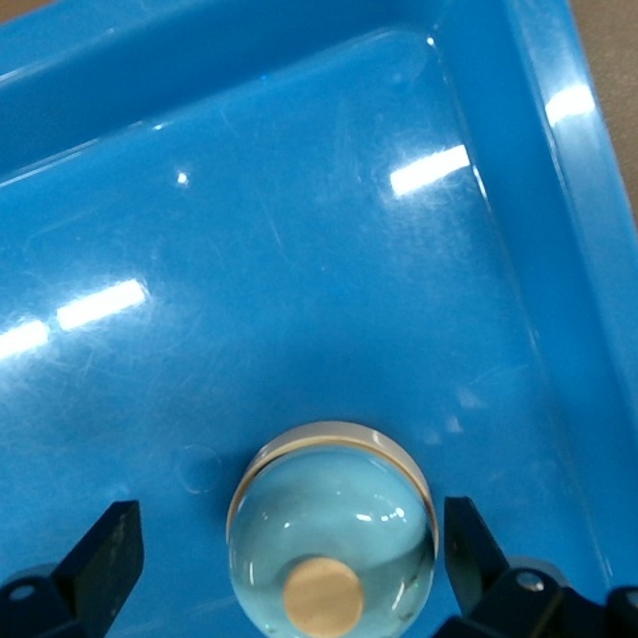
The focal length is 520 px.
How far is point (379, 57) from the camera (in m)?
0.15
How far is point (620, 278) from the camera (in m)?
0.12
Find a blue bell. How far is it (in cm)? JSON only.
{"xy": [330, 533], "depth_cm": 12.7}
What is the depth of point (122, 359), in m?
0.16
